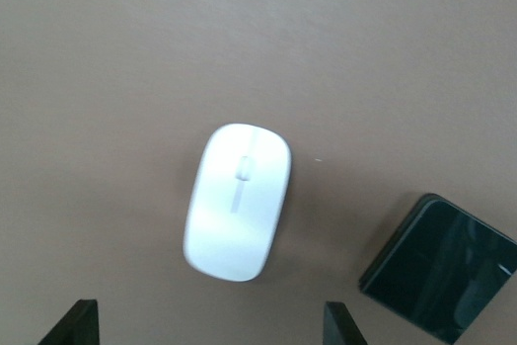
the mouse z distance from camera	0.254 m
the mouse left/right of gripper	Right
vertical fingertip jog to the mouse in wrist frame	0.046 m up
